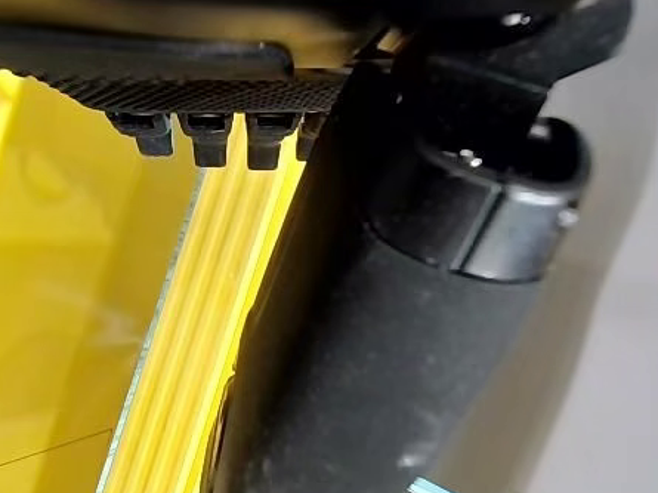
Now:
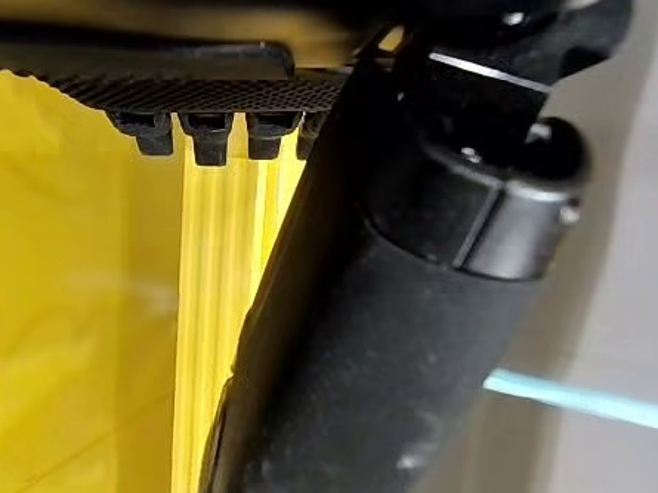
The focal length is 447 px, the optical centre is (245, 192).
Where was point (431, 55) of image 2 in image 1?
on the gripper
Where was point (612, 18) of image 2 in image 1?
on the gripper
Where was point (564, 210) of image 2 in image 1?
on the gripper
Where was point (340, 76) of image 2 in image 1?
on the gripper
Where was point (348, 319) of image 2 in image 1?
on the gripper
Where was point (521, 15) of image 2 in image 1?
on the gripper
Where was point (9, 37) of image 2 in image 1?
on the gripper
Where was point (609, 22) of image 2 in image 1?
on the gripper
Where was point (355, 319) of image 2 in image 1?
on the gripper
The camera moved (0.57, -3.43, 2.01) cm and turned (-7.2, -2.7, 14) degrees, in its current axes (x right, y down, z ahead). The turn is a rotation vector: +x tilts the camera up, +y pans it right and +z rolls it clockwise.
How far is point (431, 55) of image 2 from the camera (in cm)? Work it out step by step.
In image 1: it moves with the camera, so can't triangulate
Depth ≈ 6.5 cm
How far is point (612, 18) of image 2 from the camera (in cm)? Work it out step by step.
In image 1: it moves with the camera, so can't triangulate
Depth ≈ 6.2 cm
